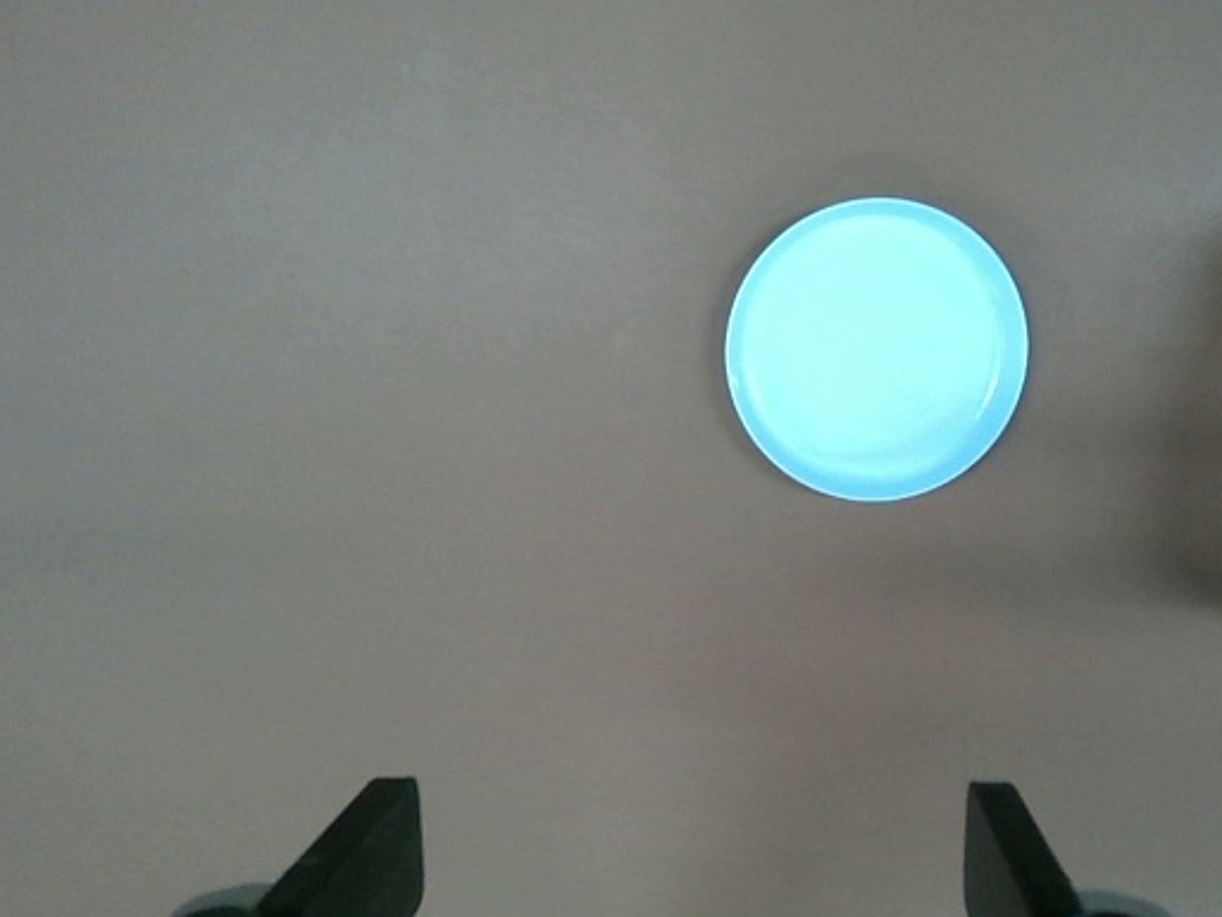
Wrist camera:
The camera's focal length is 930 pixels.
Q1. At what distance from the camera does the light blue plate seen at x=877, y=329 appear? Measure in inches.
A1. 22.8 inches

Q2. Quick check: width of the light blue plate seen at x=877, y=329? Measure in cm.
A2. 18.6 centimeters

